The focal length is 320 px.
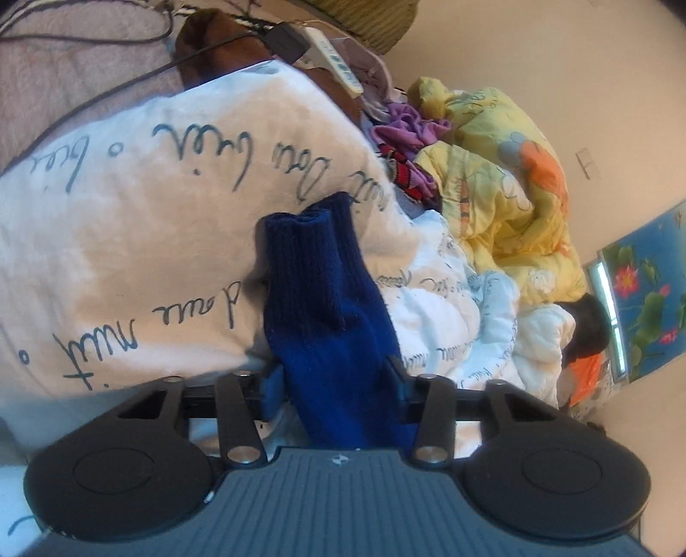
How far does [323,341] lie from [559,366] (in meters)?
0.570

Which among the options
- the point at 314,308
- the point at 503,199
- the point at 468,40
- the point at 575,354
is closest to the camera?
the point at 314,308

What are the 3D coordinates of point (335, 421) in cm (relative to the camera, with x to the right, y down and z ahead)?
(-0.1, 5.8, 12.9)

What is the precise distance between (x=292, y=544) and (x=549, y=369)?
625 millimetres

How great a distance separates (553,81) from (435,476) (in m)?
2.018

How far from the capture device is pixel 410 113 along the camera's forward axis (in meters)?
0.512

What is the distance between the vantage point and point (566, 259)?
54.8 cm

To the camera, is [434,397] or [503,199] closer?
[434,397]

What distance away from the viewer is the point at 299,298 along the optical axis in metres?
0.122

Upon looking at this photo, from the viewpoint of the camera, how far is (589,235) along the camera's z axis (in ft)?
4.909

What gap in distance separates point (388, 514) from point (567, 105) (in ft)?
6.675

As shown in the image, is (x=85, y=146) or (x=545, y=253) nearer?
(x=85, y=146)

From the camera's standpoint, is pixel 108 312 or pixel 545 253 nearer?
pixel 108 312

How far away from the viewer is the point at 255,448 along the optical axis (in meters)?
0.062

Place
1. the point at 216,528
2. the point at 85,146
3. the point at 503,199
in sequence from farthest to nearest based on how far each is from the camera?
the point at 503,199, the point at 85,146, the point at 216,528

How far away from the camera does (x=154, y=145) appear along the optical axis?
7.2 cm

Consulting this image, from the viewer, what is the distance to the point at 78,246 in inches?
2.51

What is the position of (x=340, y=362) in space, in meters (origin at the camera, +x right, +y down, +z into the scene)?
(0.001, 0.032, 0.132)

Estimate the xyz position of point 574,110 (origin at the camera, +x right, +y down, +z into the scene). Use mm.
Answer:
(1337, -993, 1216)

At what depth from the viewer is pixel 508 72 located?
50.23 inches

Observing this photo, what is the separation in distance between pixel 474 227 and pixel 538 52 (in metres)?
1.637

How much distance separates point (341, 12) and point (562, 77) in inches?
51.26

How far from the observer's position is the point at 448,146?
1.674ft
